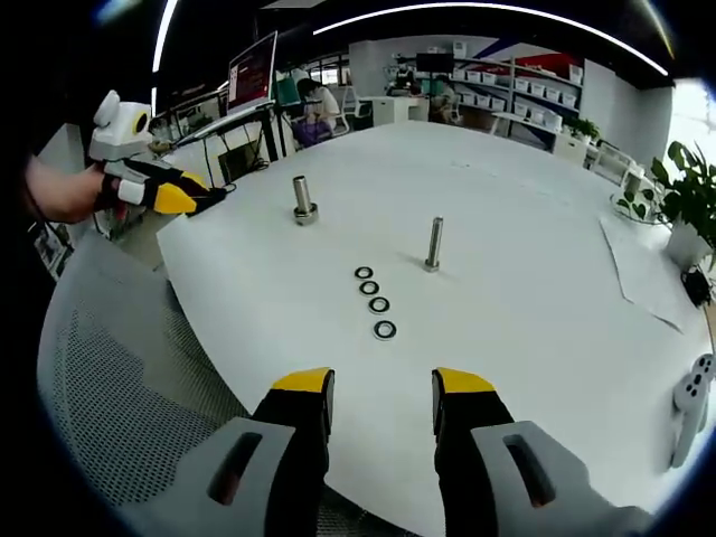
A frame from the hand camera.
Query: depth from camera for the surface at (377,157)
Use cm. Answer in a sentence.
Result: The range from the camera to the surface at (377,157) is 54.2 centimeters.
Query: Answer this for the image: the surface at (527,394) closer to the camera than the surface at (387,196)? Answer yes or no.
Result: Yes.
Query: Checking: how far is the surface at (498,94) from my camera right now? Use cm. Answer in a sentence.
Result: The camera depth at the surface at (498,94) is 323.4 centimeters.
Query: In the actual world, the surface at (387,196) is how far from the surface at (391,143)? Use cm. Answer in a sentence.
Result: The vector from the surface at (387,196) to the surface at (391,143) has a length of 37.2 centimeters.
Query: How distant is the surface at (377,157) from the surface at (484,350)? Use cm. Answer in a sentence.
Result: The surface at (484,350) and the surface at (377,157) are 51.0 centimeters apart.
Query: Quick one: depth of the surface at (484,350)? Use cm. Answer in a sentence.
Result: Relative to the camera, the surface at (484,350) sits at a depth of 17.5 centimeters.
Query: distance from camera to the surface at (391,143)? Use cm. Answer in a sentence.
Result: The camera is separated from the surface at (391,143) by 64.5 centimeters.
